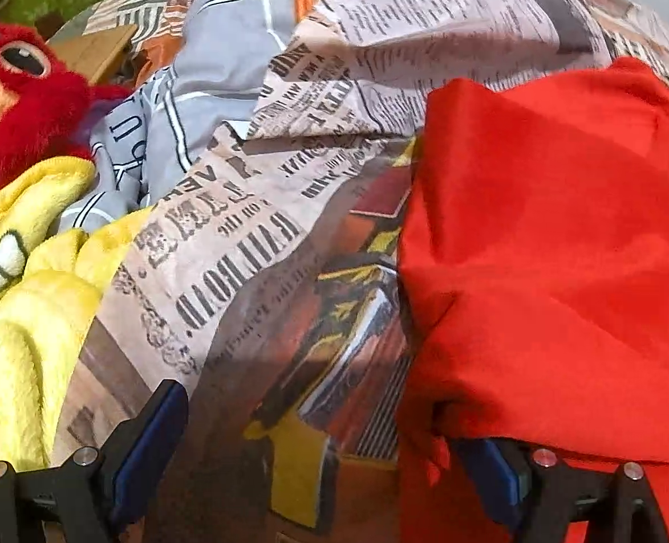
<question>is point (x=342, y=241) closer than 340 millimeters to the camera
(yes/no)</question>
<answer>yes</answer>
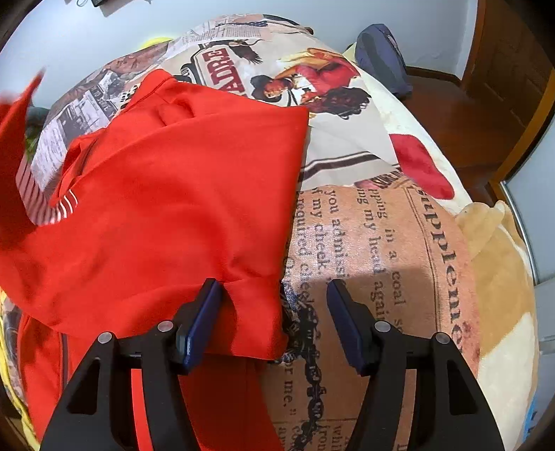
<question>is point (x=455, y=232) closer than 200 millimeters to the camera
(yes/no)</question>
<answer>yes</answer>
